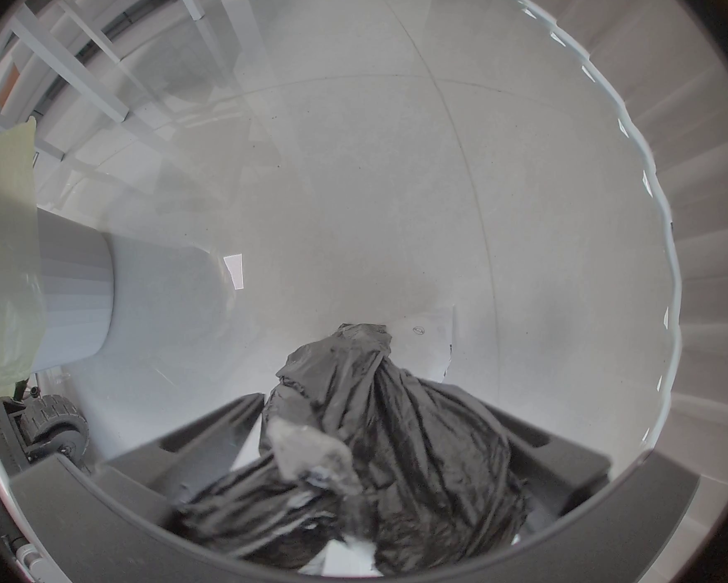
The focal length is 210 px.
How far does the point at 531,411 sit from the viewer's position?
21.0 centimetres

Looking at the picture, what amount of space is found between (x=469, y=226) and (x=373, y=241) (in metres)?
0.107

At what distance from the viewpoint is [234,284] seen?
190mm

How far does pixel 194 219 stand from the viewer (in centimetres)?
18.5

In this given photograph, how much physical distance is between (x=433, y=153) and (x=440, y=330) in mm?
191

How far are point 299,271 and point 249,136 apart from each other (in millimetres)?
172

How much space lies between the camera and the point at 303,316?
198mm

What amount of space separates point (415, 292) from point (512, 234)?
0.453 feet

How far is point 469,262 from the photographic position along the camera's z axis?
0.700 feet

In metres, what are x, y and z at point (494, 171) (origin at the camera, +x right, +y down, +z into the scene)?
(0.158, -0.142, 0.215)

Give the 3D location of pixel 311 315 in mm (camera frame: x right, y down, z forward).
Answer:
(-50, 23, 199)

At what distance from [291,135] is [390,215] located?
144mm

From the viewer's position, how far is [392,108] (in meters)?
0.207

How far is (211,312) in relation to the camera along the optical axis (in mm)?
186

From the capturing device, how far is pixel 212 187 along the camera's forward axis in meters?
0.188

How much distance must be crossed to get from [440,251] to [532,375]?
7.54 inches

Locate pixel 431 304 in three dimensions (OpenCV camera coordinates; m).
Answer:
(0.068, 0.013, 0.212)

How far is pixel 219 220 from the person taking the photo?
0.189 metres
